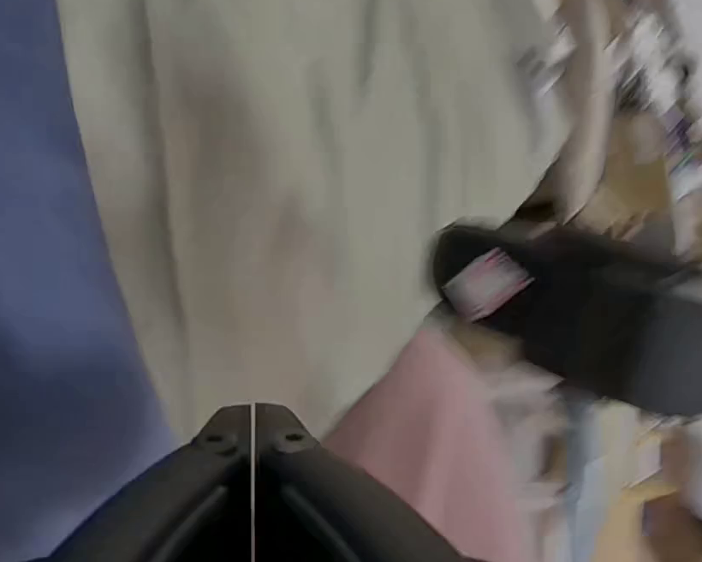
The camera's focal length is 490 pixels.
Q: Tell me if the spot at pixel (618,21) is farther away than the spot at pixel (209,201).
A: Yes
Q: How far back from the lens is the spot at pixel (507,324)? Round it.
A: The spot at pixel (507,324) appears at a camera distance of 17 centimetres.
Q: How much distance separates the camera from the spot at pixel (462,330)? Round it.
A: From the viewpoint of this photo, the spot at pixel (462,330) is 18 centimetres away.
Q: how far between the spot at pixel (618,21) and the spot at pixel (209,201)
Round it.
A: The real-world distance between the spot at pixel (618,21) and the spot at pixel (209,201) is approximately 170 centimetres.
Q: Need to know the nearer one: the spot at pixel (507,268) or the spot at pixel (146,173).
A: Of the two, the spot at pixel (507,268) and the spot at pixel (146,173), the one nearest the camera is the spot at pixel (146,173).
